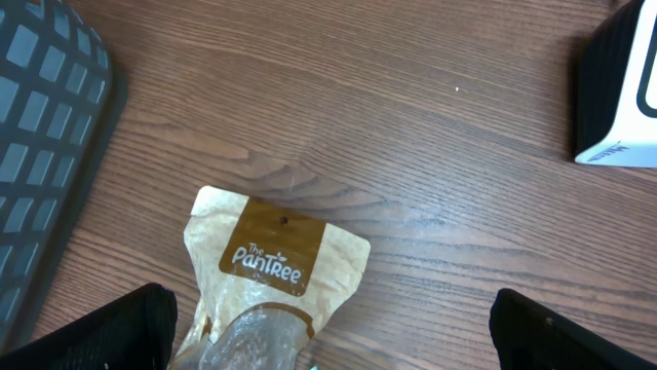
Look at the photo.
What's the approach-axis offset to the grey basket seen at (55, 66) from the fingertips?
The along-axis distance from the fingertips to the grey basket seen at (55, 66) works out to 6.5 inches.
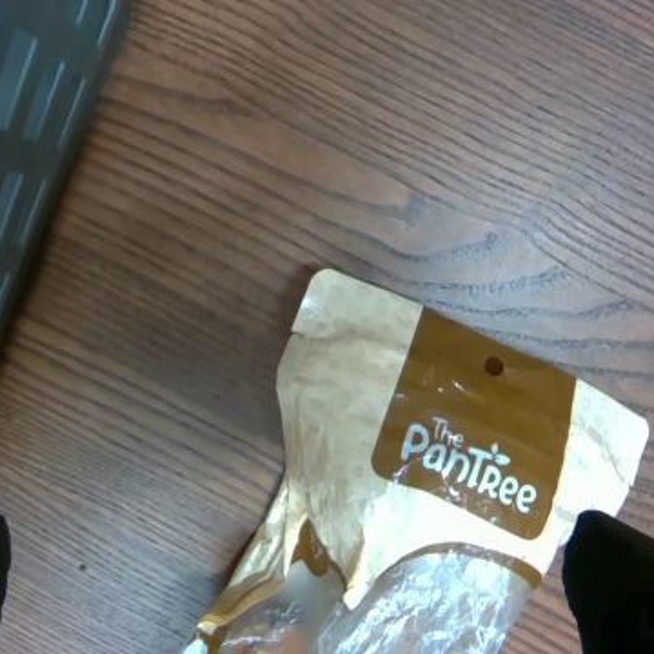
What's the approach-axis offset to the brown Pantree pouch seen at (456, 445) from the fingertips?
The along-axis distance from the fingertips to the brown Pantree pouch seen at (456, 445) works out to 3.9 inches.
